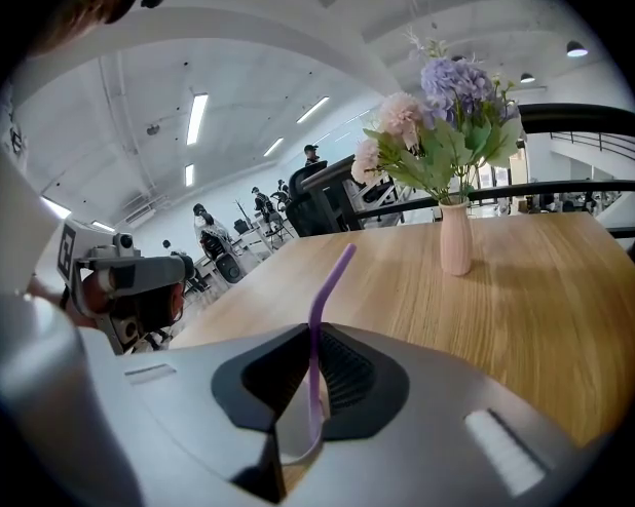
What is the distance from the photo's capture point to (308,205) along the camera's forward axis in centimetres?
91.9

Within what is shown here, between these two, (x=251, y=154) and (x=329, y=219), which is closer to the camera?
(x=329, y=219)

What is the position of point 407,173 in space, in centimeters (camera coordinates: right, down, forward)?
(13.4, -11.8, 19.5)

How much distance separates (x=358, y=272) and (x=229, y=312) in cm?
45.4

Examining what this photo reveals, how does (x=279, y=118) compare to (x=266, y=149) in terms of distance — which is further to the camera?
(x=266, y=149)

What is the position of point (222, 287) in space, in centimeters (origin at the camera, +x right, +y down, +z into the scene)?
(-222.6, 81.8, 326.5)

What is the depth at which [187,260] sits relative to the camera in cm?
11.9

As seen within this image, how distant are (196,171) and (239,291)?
5875 millimetres

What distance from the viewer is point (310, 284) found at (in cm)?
42.7

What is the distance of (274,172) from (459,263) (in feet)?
20.245

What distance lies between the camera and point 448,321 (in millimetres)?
175

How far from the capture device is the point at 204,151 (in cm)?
354.7

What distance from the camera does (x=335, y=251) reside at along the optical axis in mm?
526

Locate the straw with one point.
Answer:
(322, 296)

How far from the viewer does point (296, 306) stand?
37.3 cm

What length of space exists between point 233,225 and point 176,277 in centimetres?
578.0

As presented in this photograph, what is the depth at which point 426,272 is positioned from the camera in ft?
0.882

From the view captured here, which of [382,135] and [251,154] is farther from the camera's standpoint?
[251,154]
